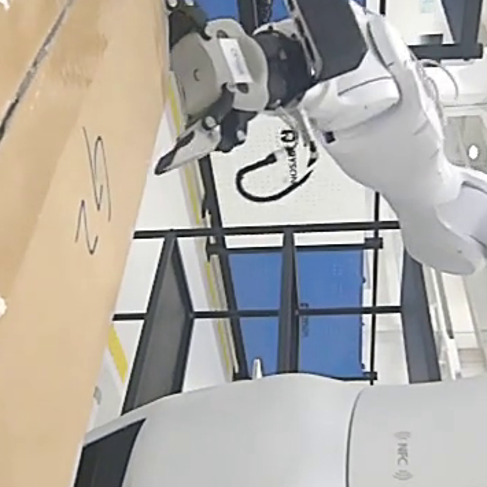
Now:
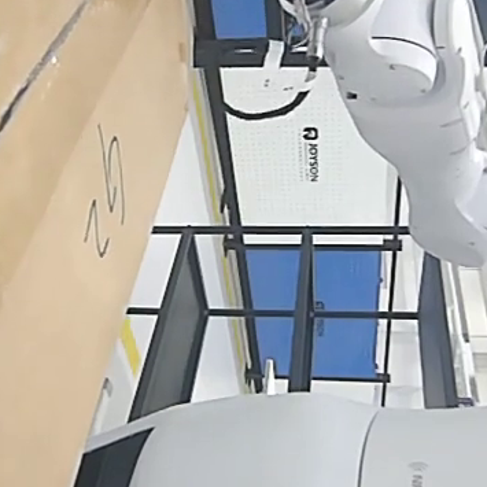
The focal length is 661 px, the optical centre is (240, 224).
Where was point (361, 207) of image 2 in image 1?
[341, 207]
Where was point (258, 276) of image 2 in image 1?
[241, 277]
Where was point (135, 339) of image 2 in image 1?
[121, 344]
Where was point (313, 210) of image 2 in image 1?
[294, 211]
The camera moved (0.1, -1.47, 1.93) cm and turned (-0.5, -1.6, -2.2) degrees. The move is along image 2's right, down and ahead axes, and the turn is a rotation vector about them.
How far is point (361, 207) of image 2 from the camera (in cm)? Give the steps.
Same point in image 1: (341, 207)
Lens distortion: small
Corrected for the turn = (341, 207) rotated by (0.5, 1.6, 2.2) degrees = (361, 205)
Disparity in y = 205 - 207 = -2 px, too small to triangulate
Depth ≈ 373.5 cm
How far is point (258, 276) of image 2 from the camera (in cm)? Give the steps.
Same point in image 1: (241, 277)
Lens distortion: small
Corrected for the turn = (241, 277) rotated by (0.5, 1.6, 2.2) degrees = (258, 272)
Disparity in y = 272 - 276 = -4 px, too small to triangulate
Depth ≈ 381.0 cm
